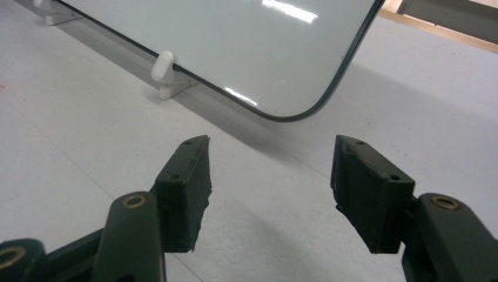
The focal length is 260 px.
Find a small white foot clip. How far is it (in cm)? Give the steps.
Position in the image: (176, 81)
Endpoints: (155, 63), (179, 90)
Size in pixels = sqrt((179 - 155)**2 + (90 - 63)**2) = 36 px
Actual size ~ 2.7 cm
Depth = focal length * actual size / size in pixels = 260 * 2.7 / 36 = 19.5 cm
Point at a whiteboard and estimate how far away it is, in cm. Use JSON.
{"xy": [267, 49], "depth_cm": 15.7}
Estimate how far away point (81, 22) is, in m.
0.263
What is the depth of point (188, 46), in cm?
17.8
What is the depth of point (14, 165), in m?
0.150
